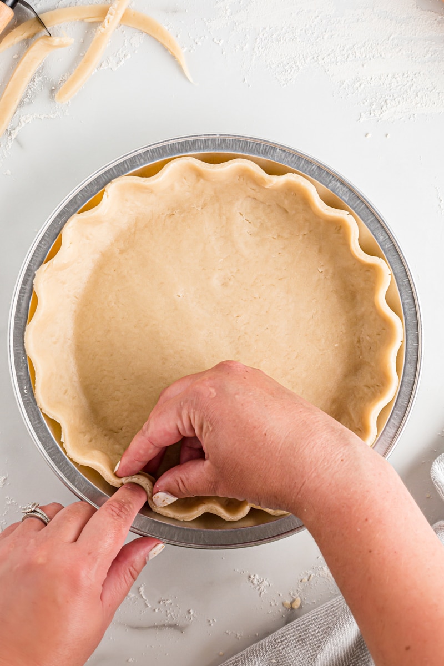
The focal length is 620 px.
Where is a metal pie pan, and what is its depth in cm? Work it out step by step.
Position in the image: (212, 154)
Opposite edges: (85, 497), (328, 167)
Size in pixels = √((328 − 85)² + (497 − 167)²) = 410 px
Real size ≈ 24.7 cm
Depth = focal length × real size ÷ size in pixels = 620 × 24.7 ÷ 410 = 37.4 cm
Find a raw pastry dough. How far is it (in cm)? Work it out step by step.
Position in the image: (206, 306)
Opposite edges: (25, 336), (387, 279)
Size in pixels = √((387 − 25)² + (336 − 279)²) = 366 px
Real size ≈ 22.3 cm
Depth = focal length × real size ÷ size in pixels = 620 × 22.3 ÷ 366 = 37.8 cm
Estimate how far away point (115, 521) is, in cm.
32.3
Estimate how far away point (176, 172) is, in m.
0.37
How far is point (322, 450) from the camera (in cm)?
29.4
